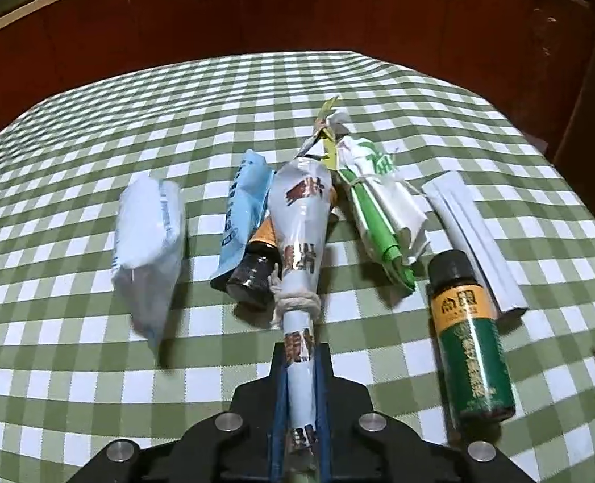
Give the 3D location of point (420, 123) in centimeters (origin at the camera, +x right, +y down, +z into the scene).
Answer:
(9.0, -8.9, 23.9)

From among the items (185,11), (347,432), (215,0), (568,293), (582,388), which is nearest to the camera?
(347,432)

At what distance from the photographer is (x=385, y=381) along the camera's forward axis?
0.12 meters

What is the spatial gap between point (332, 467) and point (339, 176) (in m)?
0.14

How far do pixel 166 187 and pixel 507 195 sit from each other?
19.4 centimetres

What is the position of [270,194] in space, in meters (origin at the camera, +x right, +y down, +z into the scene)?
(-0.011, -0.019, 0.141)

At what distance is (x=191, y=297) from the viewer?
0.15m

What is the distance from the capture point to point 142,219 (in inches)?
6.00

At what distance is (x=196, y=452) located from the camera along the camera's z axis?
63mm

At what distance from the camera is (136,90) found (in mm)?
378

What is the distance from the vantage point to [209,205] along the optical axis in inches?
7.59

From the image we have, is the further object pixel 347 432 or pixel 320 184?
pixel 320 184

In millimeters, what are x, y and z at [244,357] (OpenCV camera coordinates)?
(-21, 45, 132)

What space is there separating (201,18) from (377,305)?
1.76 m

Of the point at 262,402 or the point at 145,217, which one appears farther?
the point at 145,217

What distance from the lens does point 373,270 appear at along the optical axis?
6.19 inches

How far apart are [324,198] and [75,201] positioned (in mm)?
182

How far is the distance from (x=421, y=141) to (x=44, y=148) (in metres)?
0.34

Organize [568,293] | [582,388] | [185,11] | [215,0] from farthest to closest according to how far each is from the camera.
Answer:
[215,0], [185,11], [568,293], [582,388]

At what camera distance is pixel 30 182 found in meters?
0.24

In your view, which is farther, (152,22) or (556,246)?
(152,22)

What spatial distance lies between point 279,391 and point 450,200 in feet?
0.44

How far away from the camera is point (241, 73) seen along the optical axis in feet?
1.24
